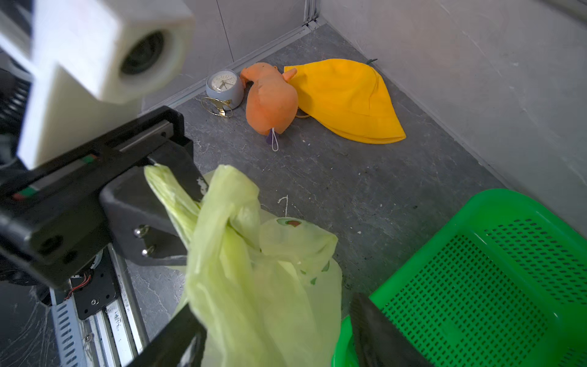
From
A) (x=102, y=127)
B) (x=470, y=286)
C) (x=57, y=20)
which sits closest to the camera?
(x=57, y=20)

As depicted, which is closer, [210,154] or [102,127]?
[102,127]

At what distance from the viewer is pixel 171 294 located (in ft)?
1.212

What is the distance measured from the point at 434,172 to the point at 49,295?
770mm

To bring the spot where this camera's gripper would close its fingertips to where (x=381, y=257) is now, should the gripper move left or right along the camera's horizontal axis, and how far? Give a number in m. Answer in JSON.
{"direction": "right", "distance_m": 0.177}

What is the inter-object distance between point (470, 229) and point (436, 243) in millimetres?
147

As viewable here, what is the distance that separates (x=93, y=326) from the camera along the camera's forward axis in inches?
14.01

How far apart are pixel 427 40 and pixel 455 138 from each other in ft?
0.661

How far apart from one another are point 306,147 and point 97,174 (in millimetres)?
397

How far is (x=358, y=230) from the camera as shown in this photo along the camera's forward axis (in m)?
0.395

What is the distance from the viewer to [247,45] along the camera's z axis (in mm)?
597

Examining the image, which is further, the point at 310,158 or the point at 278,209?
the point at 310,158

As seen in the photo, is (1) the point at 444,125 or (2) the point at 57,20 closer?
(2) the point at 57,20

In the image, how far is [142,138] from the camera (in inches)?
4.60

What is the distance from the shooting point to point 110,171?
9.4 centimetres

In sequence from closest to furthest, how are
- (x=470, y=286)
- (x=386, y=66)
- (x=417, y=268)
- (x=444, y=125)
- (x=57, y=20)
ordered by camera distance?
(x=57, y=20), (x=417, y=268), (x=470, y=286), (x=444, y=125), (x=386, y=66)

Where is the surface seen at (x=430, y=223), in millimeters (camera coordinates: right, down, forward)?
(279, 69, 391)

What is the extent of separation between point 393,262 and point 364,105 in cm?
31.3

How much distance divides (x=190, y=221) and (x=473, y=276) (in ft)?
1.543

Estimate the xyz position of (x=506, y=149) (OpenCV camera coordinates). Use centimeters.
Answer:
(42.5, -6.2, 39.2)

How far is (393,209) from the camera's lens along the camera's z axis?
1.320 ft

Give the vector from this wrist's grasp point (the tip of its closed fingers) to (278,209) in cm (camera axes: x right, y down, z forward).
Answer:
(-1.3, -0.3, 32.2)

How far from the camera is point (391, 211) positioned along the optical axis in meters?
0.401

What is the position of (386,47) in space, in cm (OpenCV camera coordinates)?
(24.9, -30.8, 49.6)

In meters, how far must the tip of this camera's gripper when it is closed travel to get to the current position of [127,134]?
0.116

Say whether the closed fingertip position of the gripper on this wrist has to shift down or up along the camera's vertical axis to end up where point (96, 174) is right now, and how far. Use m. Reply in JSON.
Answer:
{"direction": "up", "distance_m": 0.054}

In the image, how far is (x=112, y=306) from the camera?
36.7 centimetres
